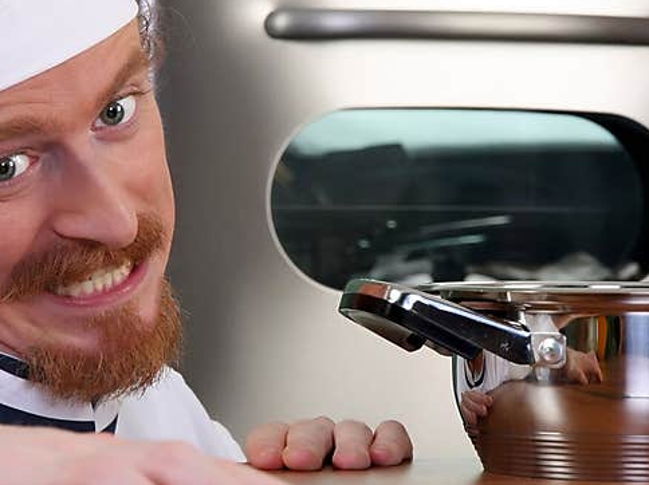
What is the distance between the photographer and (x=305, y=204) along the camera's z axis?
1516mm

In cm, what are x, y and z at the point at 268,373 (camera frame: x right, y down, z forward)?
(-5, 13, 148)

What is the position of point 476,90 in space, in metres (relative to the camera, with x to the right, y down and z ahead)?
(0.15, -0.15, 1.53)

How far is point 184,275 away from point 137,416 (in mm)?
220

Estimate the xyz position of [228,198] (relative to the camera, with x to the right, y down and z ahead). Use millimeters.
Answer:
(-93, -42, 1473)

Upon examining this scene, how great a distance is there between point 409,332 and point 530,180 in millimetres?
873

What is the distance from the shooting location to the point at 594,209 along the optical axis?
5.19 feet

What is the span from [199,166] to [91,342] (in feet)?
0.98

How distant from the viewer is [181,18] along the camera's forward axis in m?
1.47

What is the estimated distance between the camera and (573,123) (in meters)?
1.57

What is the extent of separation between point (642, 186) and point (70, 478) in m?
1.24

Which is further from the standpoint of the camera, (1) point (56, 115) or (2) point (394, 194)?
(2) point (394, 194)

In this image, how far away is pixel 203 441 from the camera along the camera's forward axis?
1.32m

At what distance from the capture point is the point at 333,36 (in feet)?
4.88

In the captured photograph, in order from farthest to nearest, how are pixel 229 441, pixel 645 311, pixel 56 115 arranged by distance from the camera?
pixel 229 441 > pixel 56 115 > pixel 645 311

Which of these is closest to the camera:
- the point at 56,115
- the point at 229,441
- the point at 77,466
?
the point at 77,466

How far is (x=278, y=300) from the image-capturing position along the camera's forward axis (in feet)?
4.84

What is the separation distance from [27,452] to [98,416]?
807mm

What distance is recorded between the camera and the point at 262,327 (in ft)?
4.84

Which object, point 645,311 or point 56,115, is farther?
point 56,115

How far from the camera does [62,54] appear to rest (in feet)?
3.69

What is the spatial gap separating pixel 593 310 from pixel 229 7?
0.90 meters
